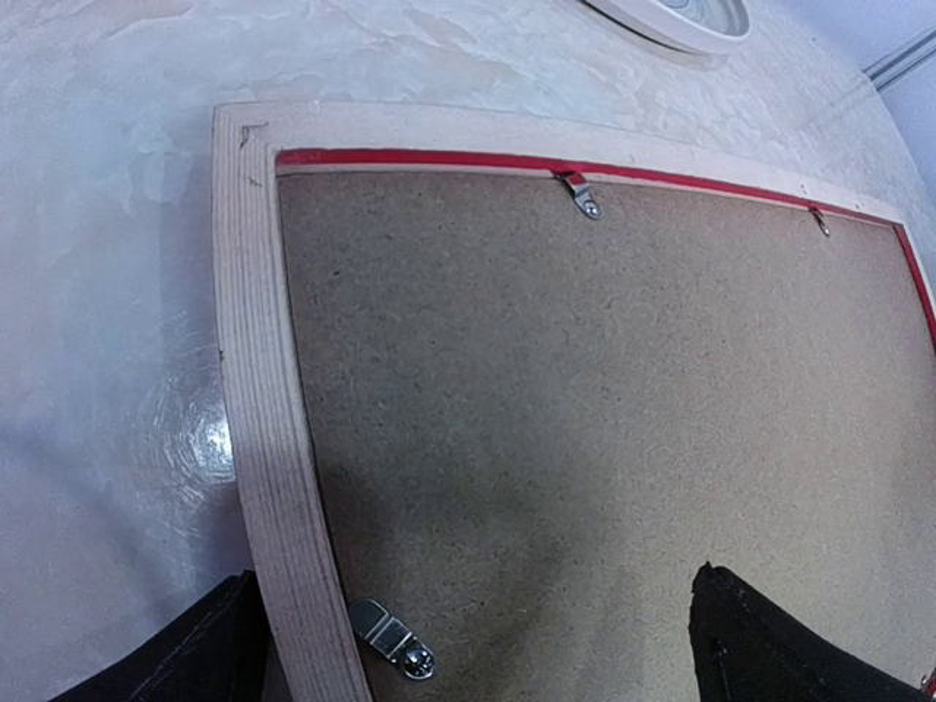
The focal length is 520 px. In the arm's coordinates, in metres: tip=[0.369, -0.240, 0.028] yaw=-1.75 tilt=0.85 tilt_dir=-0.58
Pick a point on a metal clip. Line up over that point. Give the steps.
Metal clip: at (375, 625)
Going straight down, the gripper lands at: (454, 599)
Offset right in the image ≈ -0.018 m
Offset up in the image ≈ -0.004 m
Image right, in the arm's axes = (cos(yaw), sin(yaw)) = (cos(-1.75), sin(-1.75)) = (-0.178, -0.984)
Image up, in the arm's axes = (-sin(yaw), cos(yaw)) = (0.984, -0.178)
Move = offset right × image right + offset up × image up = -0.018 × (-0.178, -0.984) + (-0.004) × (0.984, -0.178) = (-0.001, 0.018) m
Goal = tip + move = (0.369, -0.240) + (-0.001, 0.018) = (0.368, -0.222) m
Length of the move = √((-0.001)² + 0.018²) = 0.018 m
Lined up before moving (within 0.02 m)? 0.018 < 0.02, so yes
